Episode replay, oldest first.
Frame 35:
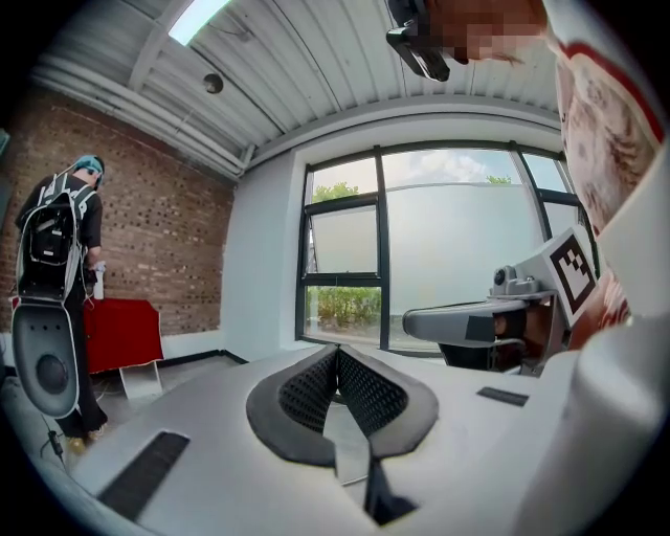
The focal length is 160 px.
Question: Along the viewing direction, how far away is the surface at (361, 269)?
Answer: roughly 1.57 meters

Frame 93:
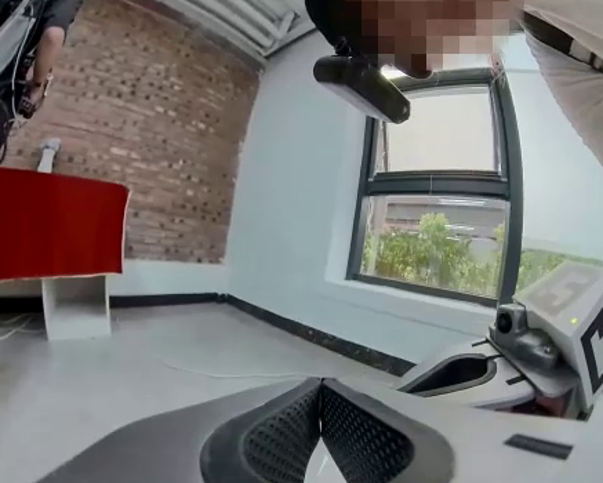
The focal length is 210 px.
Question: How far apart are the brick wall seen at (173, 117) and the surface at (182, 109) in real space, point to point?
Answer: roughly 0.12 meters

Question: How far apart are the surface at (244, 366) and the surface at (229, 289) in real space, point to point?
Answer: roughly 1.10 meters

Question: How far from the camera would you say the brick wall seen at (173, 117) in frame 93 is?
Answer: roughly 1.46 meters

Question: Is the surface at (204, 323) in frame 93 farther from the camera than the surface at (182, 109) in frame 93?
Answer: no

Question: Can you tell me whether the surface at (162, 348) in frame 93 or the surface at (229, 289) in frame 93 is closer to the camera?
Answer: the surface at (162, 348) in frame 93

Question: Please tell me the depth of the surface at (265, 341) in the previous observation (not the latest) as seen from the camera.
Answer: roughly 1.45 meters

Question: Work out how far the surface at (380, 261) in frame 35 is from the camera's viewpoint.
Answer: roughly 1.42 meters

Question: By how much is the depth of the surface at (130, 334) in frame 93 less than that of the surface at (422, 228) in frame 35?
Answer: 0.53 meters

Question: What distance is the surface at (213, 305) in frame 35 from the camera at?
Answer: roughly 1.76 meters

